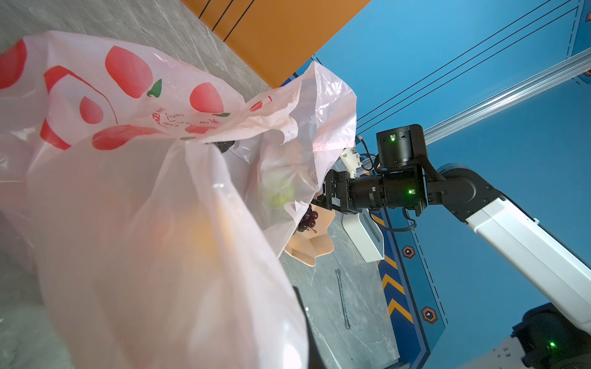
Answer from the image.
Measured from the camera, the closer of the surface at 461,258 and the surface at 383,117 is the surface at 461,258.
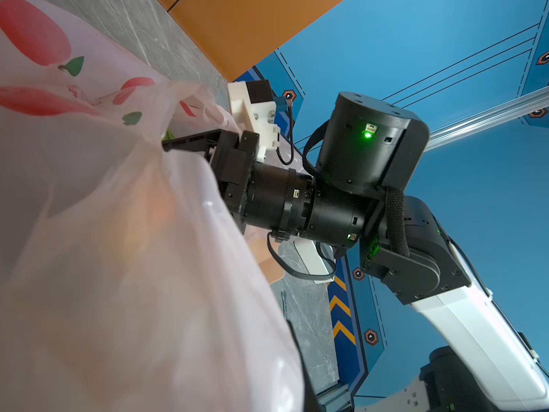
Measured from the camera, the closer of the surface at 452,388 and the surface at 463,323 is the surface at 463,323.
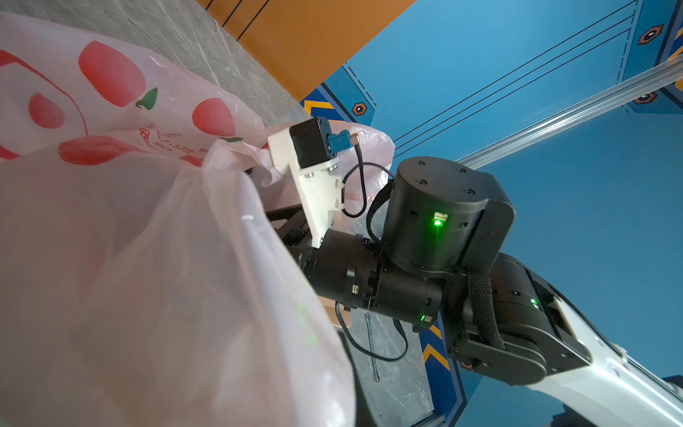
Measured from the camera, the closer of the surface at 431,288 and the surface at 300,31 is the surface at 431,288.
